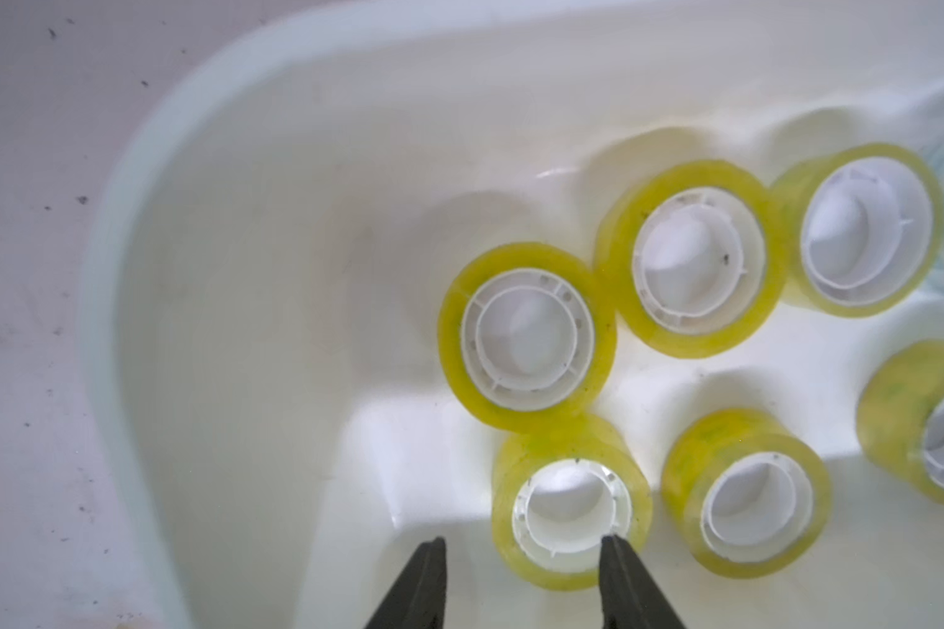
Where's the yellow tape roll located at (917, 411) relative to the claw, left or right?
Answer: right
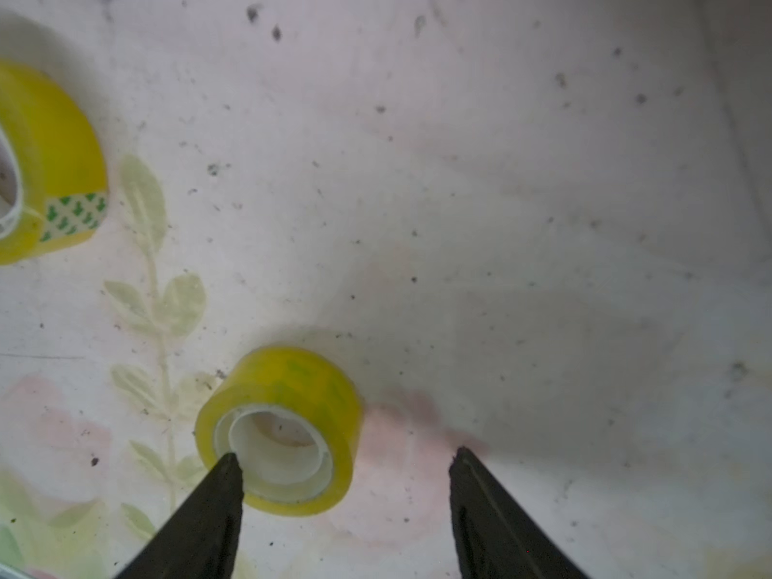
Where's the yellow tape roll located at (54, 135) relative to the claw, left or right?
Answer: left
